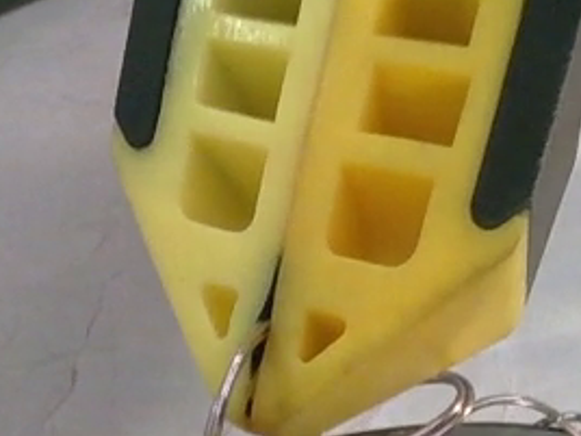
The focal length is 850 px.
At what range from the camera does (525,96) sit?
0.09m

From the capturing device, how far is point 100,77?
43.9 cm

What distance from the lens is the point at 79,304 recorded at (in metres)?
0.32

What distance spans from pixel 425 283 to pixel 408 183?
0.01 metres

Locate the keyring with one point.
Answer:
(215,434)

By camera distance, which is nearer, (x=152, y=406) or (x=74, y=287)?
(x=152, y=406)

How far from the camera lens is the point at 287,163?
0.10 m

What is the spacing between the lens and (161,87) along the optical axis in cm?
10.3

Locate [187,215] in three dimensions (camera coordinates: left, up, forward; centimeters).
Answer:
(1.2, 0.0, 10.1)

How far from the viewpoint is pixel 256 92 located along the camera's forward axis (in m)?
0.10

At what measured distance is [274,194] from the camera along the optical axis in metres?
0.10

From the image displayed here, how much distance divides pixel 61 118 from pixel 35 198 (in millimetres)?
60

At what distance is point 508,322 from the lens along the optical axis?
0.10 meters

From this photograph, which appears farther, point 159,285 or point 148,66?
point 159,285

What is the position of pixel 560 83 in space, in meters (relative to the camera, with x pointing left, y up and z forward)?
(-0.027, 0.014, 0.088)

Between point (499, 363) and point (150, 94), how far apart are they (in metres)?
0.23

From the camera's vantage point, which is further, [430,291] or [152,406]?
[152,406]

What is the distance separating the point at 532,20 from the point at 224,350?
0.05 metres
